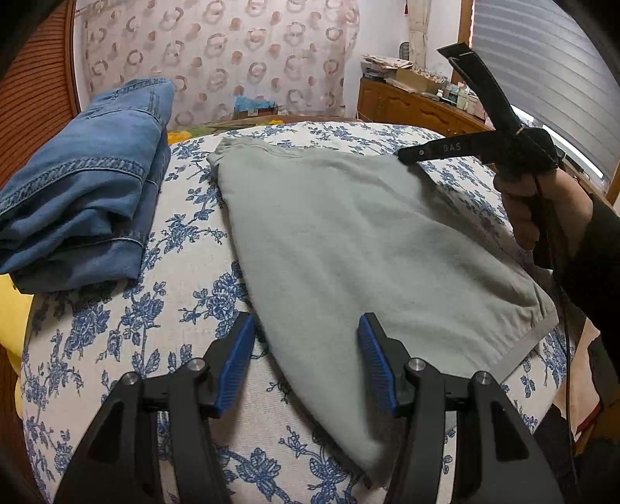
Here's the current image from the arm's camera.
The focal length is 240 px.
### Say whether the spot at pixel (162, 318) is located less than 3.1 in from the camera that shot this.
No

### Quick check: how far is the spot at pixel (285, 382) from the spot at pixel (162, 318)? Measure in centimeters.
8.2 cm

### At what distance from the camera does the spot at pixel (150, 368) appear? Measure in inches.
4.0 in

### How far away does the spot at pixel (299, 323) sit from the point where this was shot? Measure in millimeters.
117 mm

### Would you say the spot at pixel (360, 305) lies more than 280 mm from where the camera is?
No

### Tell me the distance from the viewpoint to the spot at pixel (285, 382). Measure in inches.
4.2 in

